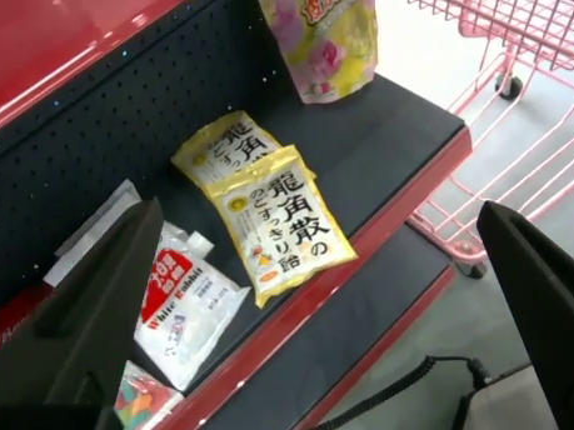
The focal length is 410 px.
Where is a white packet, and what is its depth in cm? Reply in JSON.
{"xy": [194, 299], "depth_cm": 48.4}
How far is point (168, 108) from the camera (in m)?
0.569
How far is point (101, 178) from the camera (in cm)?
56.4
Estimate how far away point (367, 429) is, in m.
0.859
